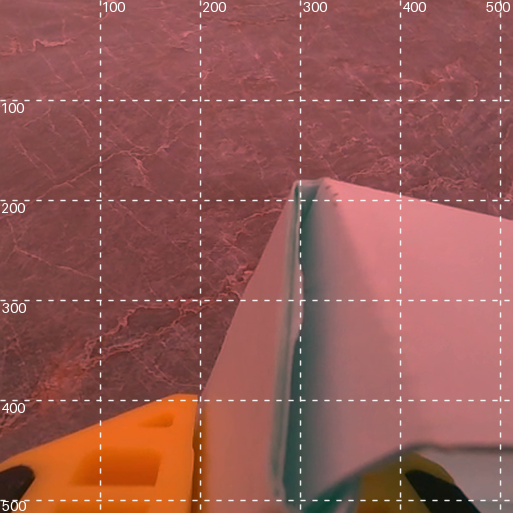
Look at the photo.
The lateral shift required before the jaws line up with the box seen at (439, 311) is 38mm to the right.
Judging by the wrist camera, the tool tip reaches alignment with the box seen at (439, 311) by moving up.
